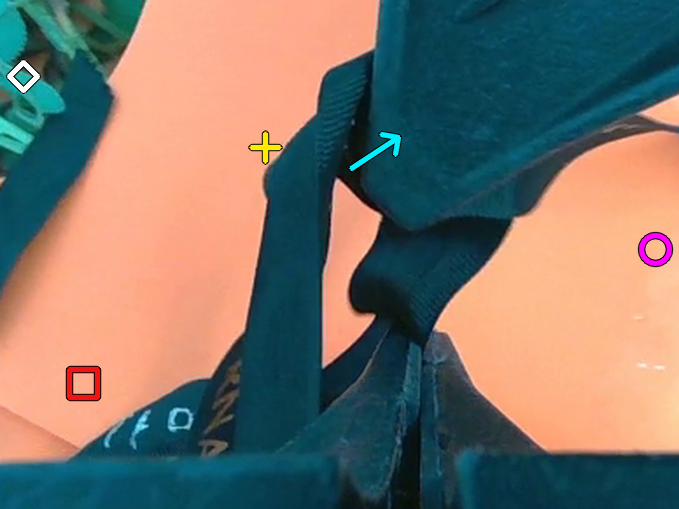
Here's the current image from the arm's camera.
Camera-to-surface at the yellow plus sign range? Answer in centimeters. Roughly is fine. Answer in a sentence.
The depth of the surface at the yellow plus sign is 23 centimeters.
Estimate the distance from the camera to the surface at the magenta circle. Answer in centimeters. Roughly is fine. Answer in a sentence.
Judging by eye, the surface at the magenta circle is 23 centimeters from the camera.
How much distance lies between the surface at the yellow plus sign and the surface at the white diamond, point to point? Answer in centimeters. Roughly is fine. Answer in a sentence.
The actual distance between the surface at the yellow plus sign and the surface at the white diamond is close to 8 centimeters.
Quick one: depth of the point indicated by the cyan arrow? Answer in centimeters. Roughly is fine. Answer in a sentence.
The camera sees the point indicated by the cyan arrow at a depth of 10 centimeters.
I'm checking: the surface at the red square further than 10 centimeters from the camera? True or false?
true
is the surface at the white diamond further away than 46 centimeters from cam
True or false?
false
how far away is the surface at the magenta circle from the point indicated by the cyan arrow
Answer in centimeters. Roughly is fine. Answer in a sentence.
From the point indicated by the cyan arrow to the surface at the magenta circle it is 17 centimeters.
